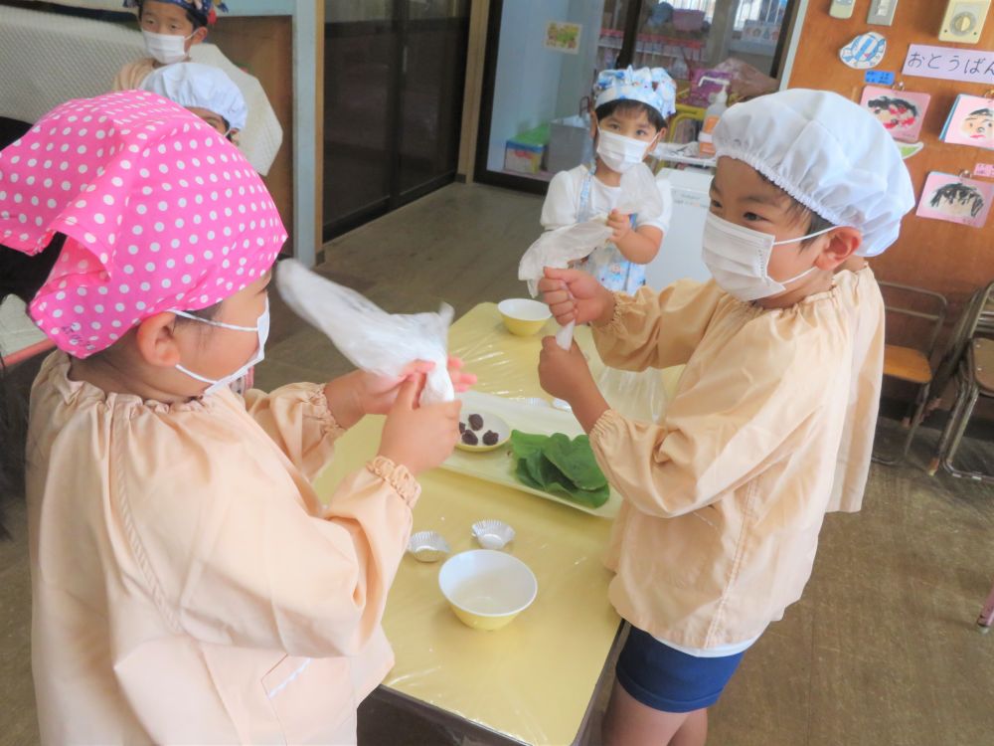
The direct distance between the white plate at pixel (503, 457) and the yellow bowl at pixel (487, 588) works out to 0.3 m.
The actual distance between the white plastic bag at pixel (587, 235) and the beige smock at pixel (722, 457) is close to 0.6 m.
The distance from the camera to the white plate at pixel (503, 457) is 1.6 m.
